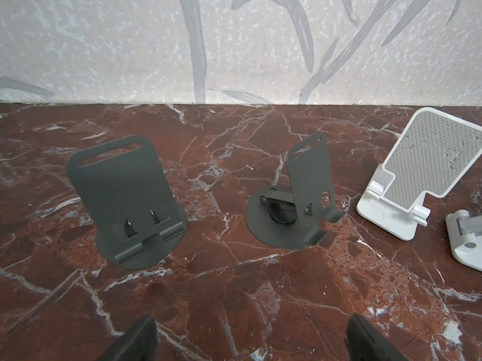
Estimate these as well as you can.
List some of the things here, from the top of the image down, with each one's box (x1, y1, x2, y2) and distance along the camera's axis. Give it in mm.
dark gray phone stand: [246, 131, 345, 250], 250 mm
dark gray phone stand: [66, 135, 187, 269], 170 mm

